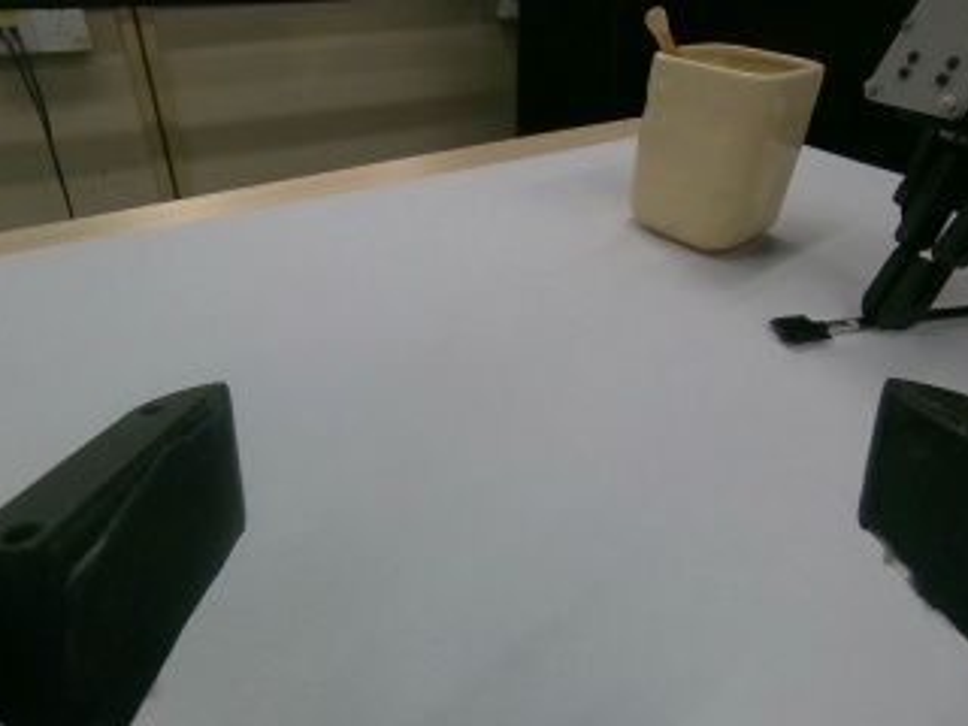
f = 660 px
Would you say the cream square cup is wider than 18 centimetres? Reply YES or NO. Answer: NO.
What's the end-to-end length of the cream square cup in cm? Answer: ~13.8 centimetres.
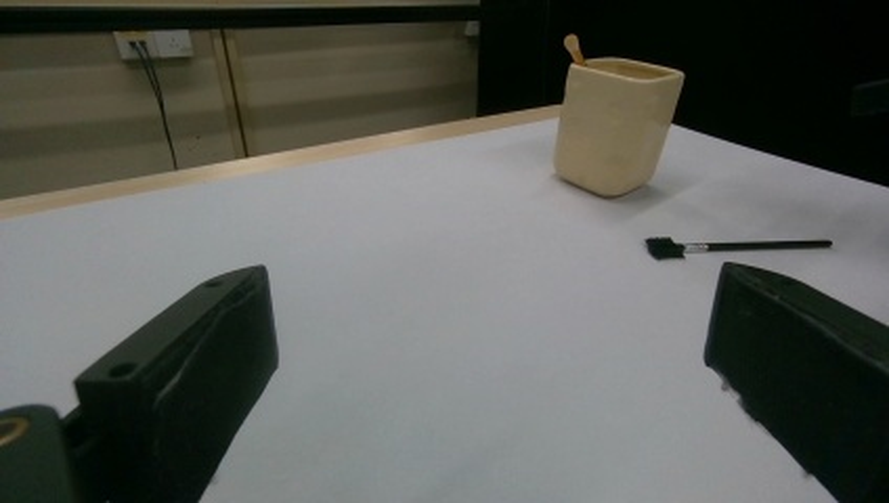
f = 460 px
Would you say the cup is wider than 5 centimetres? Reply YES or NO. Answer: YES.
